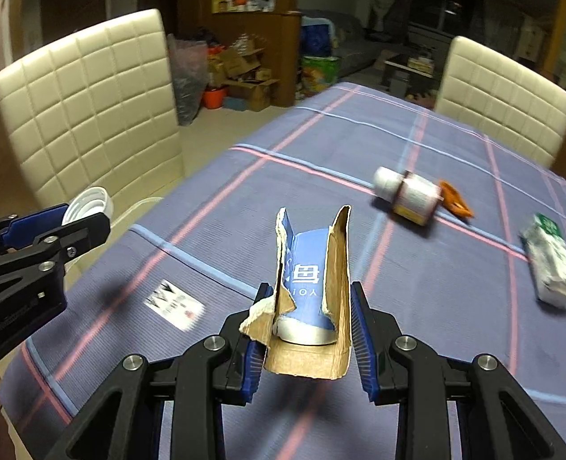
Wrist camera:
Tell me which of the point at (539,263) and the point at (193,113) is more distant from the lens.
point at (193,113)
am i right that the point at (511,253) is further from camera than the point at (189,147)
Answer yes or no.
No.
Measure how far the point at (227,386) and the point at (155,82) are from each other. (Unit: cm) Just the number.
63
Let me know the depth of the point at (155,82). (Unit: cm) Just the number.
50
